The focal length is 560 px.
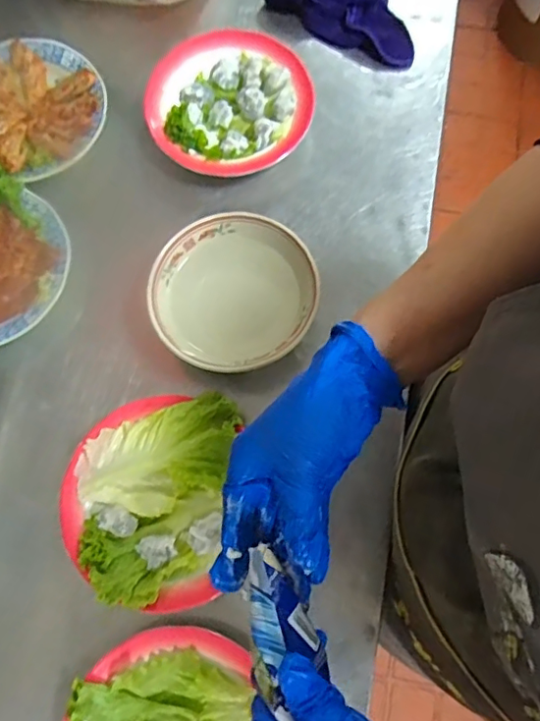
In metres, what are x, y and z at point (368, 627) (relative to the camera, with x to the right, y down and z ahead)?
(0.080, 0.216, 0.457)

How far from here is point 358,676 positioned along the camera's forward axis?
17.54 inches

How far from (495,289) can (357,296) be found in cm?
22.5

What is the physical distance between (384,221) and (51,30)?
0.456 m

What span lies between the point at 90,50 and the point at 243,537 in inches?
23.72

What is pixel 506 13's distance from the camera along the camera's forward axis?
1413 mm

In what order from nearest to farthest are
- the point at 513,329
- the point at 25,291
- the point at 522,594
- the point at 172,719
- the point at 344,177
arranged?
the point at 522,594, the point at 513,329, the point at 172,719, the point at 25,291, the point at 344,177

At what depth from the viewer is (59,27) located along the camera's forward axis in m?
0.657

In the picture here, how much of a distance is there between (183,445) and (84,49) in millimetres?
500

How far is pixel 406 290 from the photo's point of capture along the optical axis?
0.327m

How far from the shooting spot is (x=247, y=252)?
523 mm

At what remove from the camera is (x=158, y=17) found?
64.9 centimetres

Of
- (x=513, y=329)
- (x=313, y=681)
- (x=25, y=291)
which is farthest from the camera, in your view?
(x=25, y=291)

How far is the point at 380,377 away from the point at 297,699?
6.69 inches

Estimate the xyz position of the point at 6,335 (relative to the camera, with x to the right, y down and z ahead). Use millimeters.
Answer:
(-234, -22, 500)

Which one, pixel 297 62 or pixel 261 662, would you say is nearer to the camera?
pixel 261 662

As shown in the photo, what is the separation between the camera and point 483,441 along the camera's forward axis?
0.812 feet

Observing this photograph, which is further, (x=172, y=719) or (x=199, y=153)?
(x=199, y=153)

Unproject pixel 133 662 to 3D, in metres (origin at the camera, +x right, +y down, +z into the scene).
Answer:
(-0.104, 0.229, 0.427)

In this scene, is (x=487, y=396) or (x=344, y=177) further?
(x=344, y=177)

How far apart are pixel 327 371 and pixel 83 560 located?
0.261 meters

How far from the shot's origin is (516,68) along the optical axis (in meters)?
1.414

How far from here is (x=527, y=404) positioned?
22.9 cm
